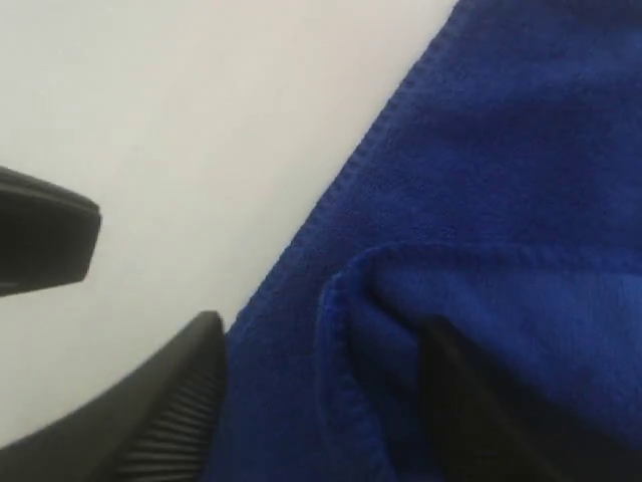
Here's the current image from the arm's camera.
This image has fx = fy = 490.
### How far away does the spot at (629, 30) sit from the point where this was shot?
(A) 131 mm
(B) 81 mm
(A) 131 mm

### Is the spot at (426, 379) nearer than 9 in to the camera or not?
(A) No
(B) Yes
(B) Yes

